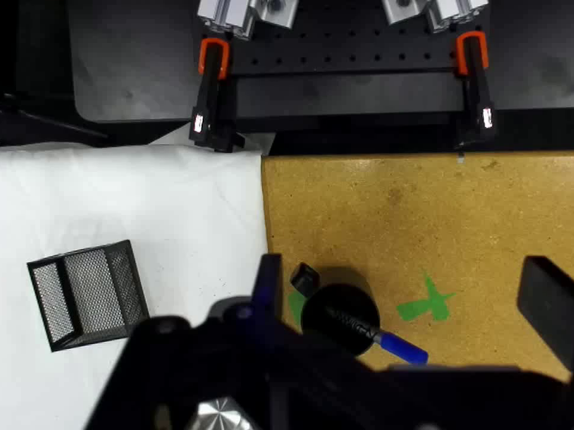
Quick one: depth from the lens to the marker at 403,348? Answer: roughly 0.394 meters
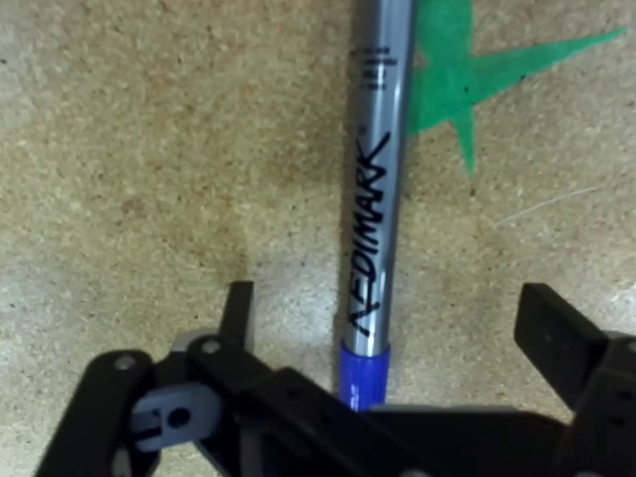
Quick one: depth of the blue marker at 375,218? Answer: roughly 0.152 meters
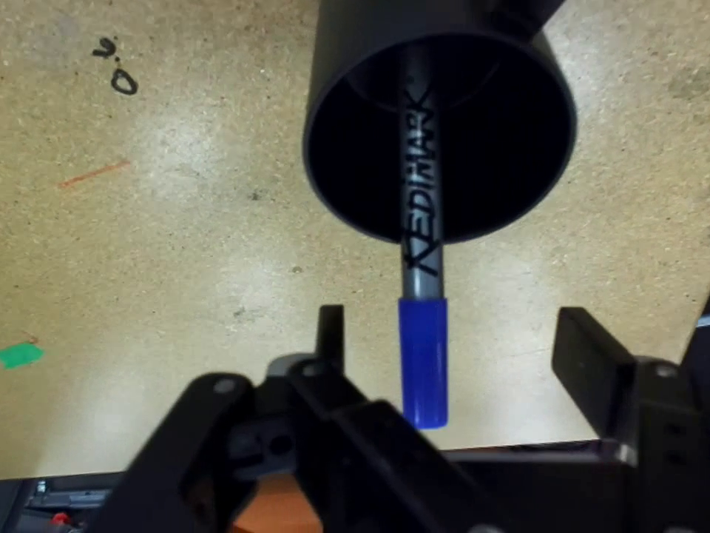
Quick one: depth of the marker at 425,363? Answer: roughly 0.172 meters
